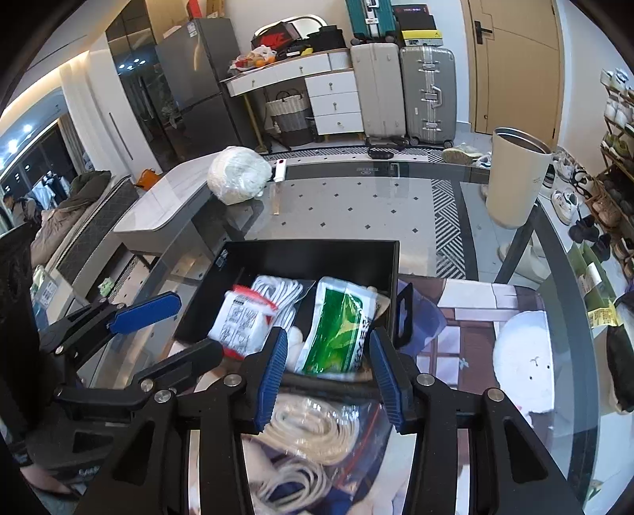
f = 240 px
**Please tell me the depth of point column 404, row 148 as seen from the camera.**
Approximately 55.9 inches.

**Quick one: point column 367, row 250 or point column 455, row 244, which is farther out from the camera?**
Point column 455, row 244.

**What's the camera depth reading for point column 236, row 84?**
Approximately 51.3 inches.

